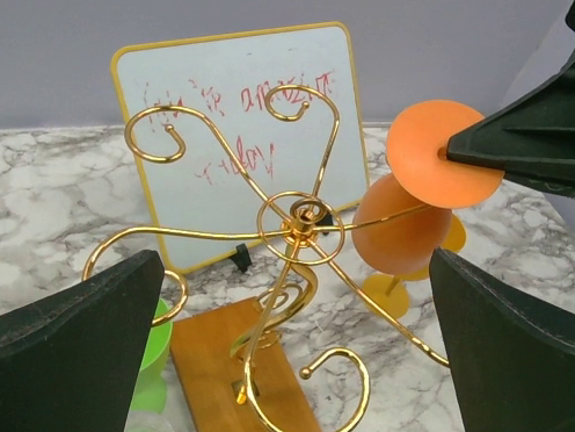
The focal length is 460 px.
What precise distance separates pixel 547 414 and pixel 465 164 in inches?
8.83

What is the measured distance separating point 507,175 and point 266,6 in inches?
20.69

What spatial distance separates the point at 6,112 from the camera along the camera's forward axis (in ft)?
2.302

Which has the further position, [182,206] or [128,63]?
[182,206]

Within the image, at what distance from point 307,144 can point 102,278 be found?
1.840ft

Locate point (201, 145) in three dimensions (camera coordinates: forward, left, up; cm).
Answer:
(57.4, 10.7, 8.8)

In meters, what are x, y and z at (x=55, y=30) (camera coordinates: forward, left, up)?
(0.628, 0.317, 0.252)

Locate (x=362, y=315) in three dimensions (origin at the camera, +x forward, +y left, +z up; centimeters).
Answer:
(62.9, -10.4, -13.7)

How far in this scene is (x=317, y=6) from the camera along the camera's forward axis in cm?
70.3

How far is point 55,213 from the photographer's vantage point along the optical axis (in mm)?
636

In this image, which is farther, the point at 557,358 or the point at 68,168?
the point at 68,168

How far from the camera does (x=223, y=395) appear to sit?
0.506 meters

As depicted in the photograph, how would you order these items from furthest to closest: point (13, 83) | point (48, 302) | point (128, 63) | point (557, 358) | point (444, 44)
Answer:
point (444, 44), point (13, 83), point (128, 63), point (48, 302), point (557, 358)

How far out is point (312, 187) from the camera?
678 mm

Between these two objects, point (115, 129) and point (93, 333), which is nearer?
point (93, 333)

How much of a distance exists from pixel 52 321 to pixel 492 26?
37.15 inches

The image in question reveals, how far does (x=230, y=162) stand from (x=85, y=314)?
0.505 metres

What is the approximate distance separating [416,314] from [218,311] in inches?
11.16

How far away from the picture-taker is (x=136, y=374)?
132 mm

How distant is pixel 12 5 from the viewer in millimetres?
590

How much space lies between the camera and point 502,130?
270 mm

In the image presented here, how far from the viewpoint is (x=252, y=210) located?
62.9 centimetres

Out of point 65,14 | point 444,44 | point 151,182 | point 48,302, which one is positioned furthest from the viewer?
point 444,44
